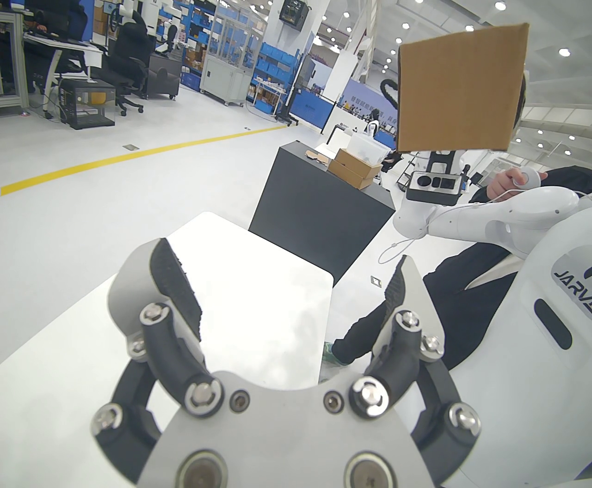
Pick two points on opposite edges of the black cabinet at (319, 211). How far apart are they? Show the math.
Physical size ~ 71.4 cm
Edges: (267, 177), (368, 243)
Size in pixels = sqrt((368 - 267)**2 + (243 - 177)**2) = 121 px
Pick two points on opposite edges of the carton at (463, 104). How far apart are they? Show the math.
Physical size ~ 7.8 cm
Edges: (462, 32), (464, 148)
Size in pixels = sqrt((464 - 462)**2 + (148 - 32)**2) = 116 px
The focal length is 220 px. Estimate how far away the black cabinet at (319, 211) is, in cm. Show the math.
Distance = focal length * physical size / size in pixels = 220 * 71.4 / 121 = 129.8 cm
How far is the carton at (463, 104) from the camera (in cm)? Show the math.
Distance = focal length * physical size / size in pixels = 220 * 7.8 / 116 = 14.8 cm
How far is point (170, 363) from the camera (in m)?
0.065
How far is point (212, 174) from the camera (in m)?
2.498
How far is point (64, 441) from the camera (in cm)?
30.9
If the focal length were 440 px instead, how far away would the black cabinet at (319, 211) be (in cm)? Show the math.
Distance = focal length * physical size / size in pixels = 440 * 71.4 / 121 = 259.6 cm
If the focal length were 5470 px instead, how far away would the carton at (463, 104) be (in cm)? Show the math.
Distance = focal length * physical size / size in pixels = 5470 * 7.8 / 116 = 367.8 cm
